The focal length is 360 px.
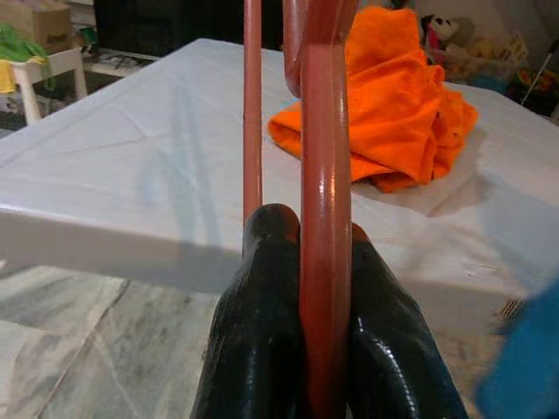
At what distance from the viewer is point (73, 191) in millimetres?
203

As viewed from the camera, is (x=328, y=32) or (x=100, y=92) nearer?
(x=328, y=32)

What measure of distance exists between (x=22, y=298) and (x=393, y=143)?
3.780 feet

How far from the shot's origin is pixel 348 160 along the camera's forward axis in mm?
64

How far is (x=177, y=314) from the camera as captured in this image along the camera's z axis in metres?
1.051

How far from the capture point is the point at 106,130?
0.285 m

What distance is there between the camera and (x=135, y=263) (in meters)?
0.197

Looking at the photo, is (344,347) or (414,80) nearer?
(344,347)

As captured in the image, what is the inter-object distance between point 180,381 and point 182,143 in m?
0.780

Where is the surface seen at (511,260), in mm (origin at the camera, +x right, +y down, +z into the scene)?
(154, 36, 242)

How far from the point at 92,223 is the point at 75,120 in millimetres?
146

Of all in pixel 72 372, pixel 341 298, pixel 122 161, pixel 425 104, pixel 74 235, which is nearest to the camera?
pixel 341 298

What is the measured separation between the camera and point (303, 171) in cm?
6.5

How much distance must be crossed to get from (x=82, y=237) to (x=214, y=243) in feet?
0.230

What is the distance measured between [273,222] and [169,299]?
1104 mm

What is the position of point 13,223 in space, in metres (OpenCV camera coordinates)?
(-0.142, 0.009, 0.187)

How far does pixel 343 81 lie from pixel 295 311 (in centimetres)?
4.2

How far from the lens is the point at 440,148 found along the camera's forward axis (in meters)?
0.345

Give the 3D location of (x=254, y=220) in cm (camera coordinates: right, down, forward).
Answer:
(-0.7, 0.3, 9.2)

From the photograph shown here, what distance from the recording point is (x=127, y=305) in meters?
1.047

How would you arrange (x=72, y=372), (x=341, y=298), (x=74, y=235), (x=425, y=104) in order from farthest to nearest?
(x=72, y=372)
(x=425, y=104)
(x=74, y=235)
(x=341, y=298)

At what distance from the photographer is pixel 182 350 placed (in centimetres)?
95.7

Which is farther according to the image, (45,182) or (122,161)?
(122,161)
